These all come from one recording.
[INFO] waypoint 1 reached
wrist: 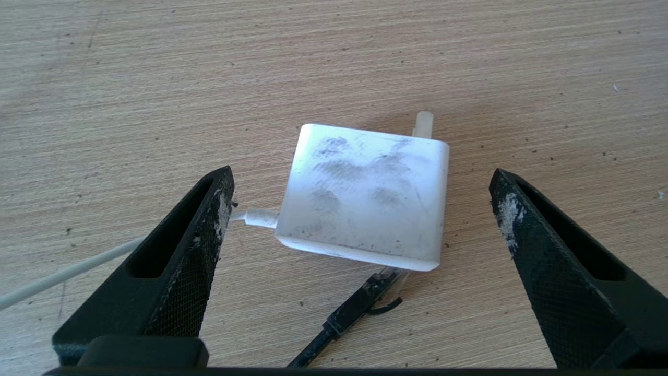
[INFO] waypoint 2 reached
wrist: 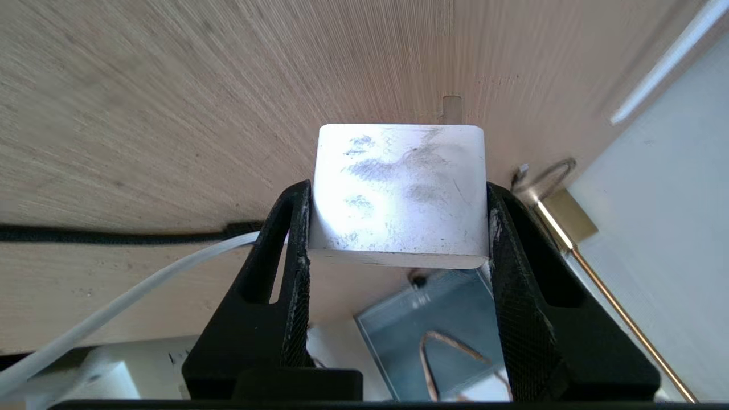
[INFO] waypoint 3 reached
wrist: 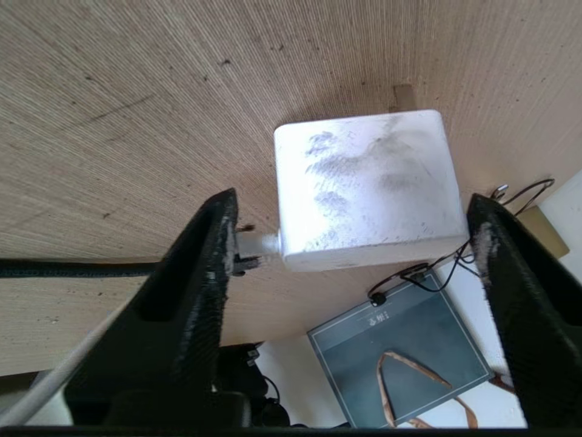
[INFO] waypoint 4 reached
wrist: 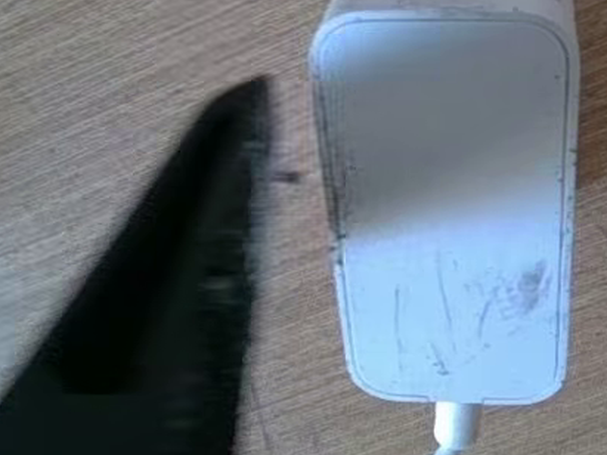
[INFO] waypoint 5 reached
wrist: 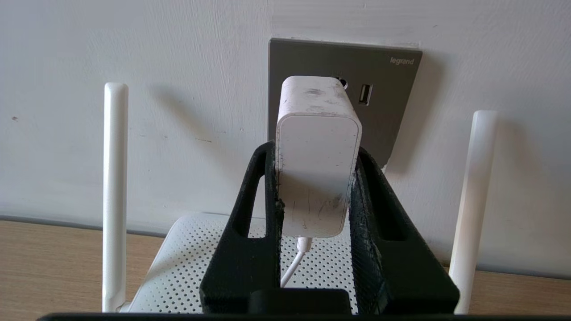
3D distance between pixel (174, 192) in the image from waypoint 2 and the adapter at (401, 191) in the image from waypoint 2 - 3.7 inches
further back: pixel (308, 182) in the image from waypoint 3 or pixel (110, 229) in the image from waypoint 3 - pixel (110, 229) in the image from waypoint 3
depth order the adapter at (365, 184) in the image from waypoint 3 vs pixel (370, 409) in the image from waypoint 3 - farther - pixel (370, 409) in the image from waypoint 3
